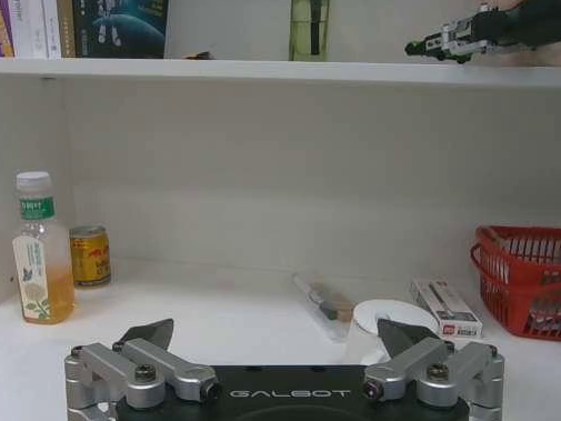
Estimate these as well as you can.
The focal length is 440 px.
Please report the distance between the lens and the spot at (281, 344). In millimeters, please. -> About 563 mm
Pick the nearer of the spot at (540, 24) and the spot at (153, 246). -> The spot at (540, 24)
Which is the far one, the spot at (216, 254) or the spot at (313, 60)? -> The spot at (216, 254)
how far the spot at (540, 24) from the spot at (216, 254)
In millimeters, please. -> About 591 mm
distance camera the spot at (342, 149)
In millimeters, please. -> About 738 mm
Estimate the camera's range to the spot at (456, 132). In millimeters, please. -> About 715 mm
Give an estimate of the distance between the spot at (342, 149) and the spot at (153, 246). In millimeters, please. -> About 389 mm
